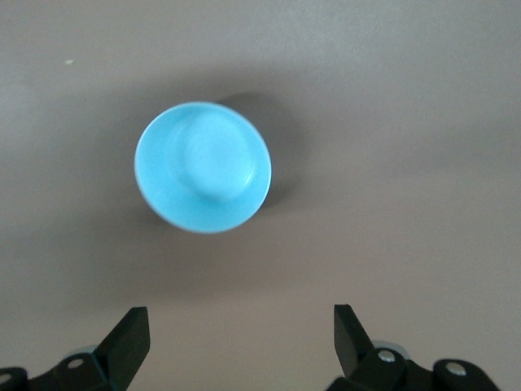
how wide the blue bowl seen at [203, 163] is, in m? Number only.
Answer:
0.122
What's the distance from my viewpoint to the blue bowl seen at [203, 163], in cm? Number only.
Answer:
31.7
